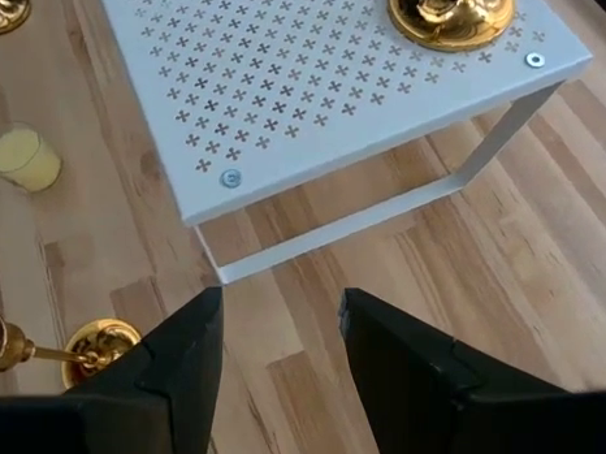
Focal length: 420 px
### If I poke the yellow candle on its left side, will it slide toward the centre of the photo?
yes

### In the camera view, is neither 'the gripper is left of the yellow candle' nor 'the yellow candle is right of the gripper' false?
no

